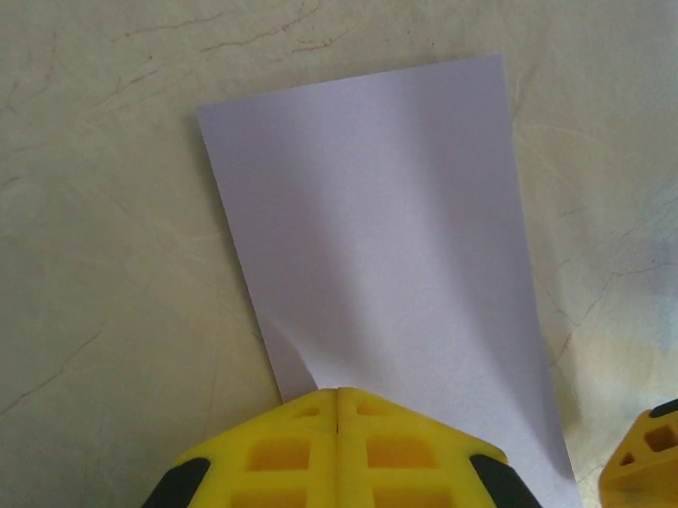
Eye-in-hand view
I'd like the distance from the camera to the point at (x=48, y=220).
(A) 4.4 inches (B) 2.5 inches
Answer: B
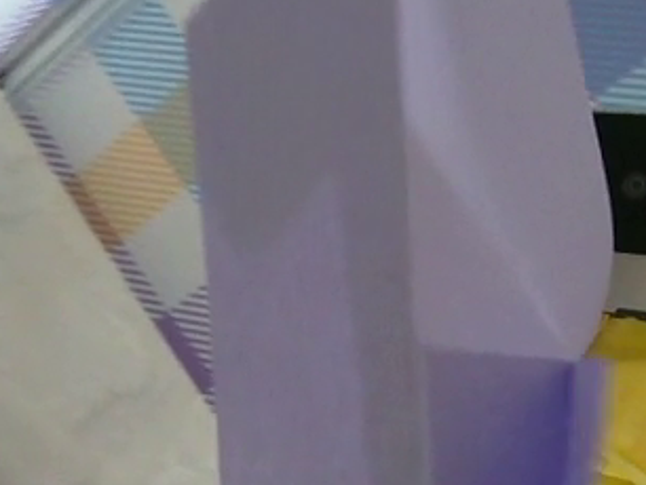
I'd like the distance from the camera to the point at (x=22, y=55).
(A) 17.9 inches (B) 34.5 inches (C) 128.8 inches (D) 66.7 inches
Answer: B
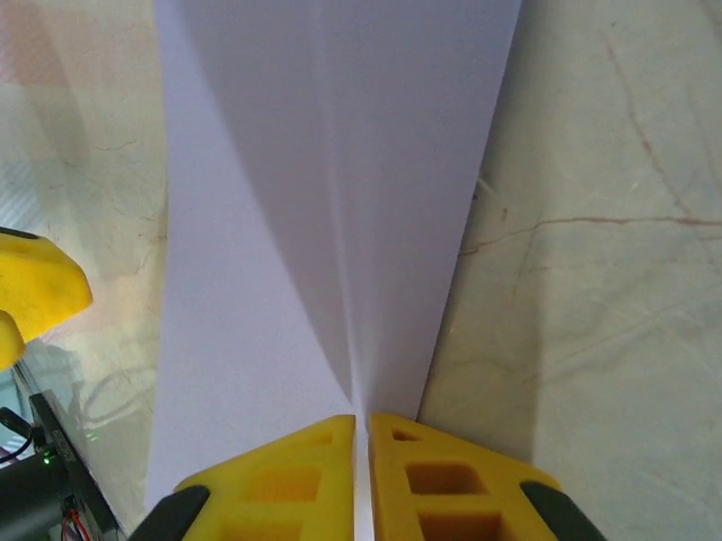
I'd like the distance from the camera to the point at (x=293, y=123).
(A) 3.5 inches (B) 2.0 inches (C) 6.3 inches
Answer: A
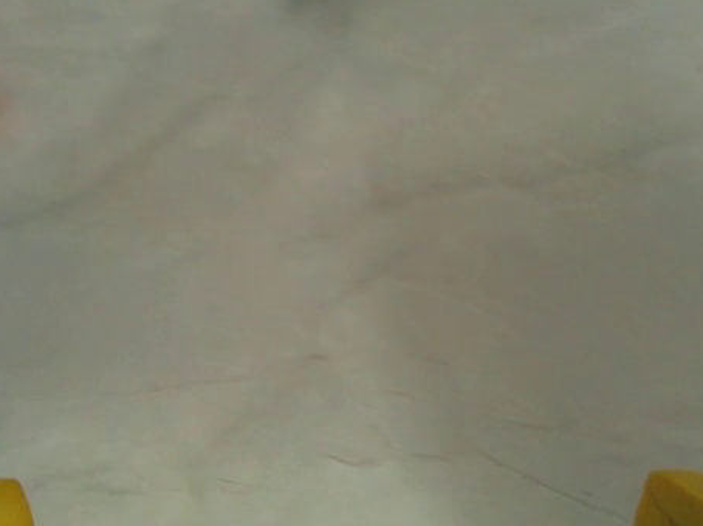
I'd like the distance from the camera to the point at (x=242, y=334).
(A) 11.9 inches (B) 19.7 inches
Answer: A
